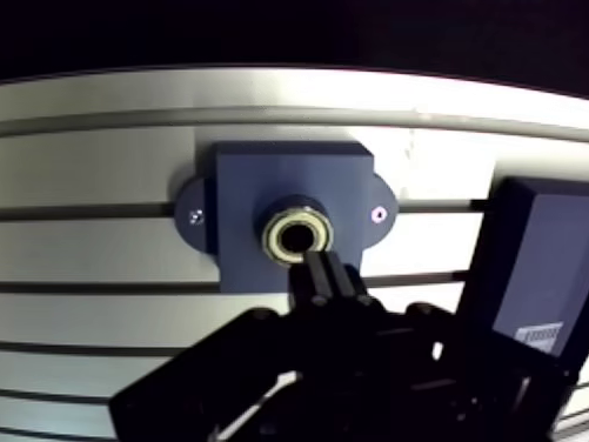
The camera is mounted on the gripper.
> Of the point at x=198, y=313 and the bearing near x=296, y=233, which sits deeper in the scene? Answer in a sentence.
As for the point at x=198, y=313 and the bearing near x=296, y=233, the farther away is the point at x=198, y=313.
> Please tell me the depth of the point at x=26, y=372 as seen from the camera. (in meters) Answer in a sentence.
The point at x=26, y=372 has a depth from the camera of 0.266 m.
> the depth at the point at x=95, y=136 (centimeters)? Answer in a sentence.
From where the picture was taken, the point at x=95, y=136 is about 21.0 cm away.
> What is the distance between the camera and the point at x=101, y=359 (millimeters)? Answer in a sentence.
From the viewpoint of this photo, the point at x=101, y=359 is 270 mm away.
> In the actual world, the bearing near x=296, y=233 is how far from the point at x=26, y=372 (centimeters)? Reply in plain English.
Straight-line distance, the bearing near x=296, y=233 to the point at x=26, y=372: 22.0 cm.
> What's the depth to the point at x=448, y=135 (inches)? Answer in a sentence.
The distance from the camera to the point at x=448, y=135 is 9.4 in.
